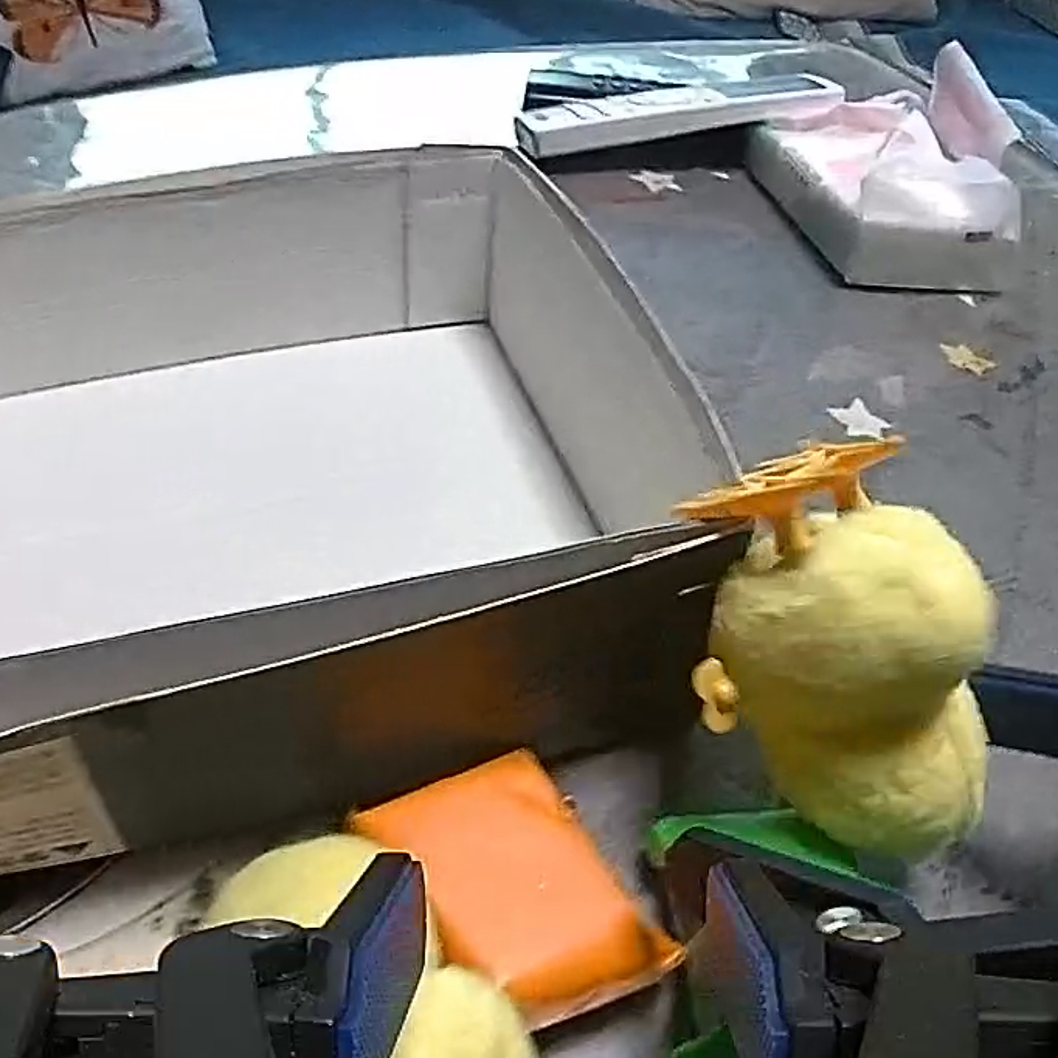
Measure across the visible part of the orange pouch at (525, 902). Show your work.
Actual span: about 6.0 cm
Edge pixels: (435, 783), (603, 1004)
Apparent span = sqrt((603 - 435)^2 + (1004 - 783)^2) = 278 px
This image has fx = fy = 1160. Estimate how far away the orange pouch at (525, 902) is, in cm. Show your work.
Depth = focal length * actual span / apparent span = 1160 * 6.0 / 278 = 25.0 cm
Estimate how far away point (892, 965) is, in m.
0.10
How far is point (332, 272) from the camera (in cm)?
36.2
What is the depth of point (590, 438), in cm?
32.4
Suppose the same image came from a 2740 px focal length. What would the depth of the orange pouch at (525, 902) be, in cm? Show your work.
Depth = focal length * actual span / apparent span = 2740 * 6.0 / 278 = 59.1 cm
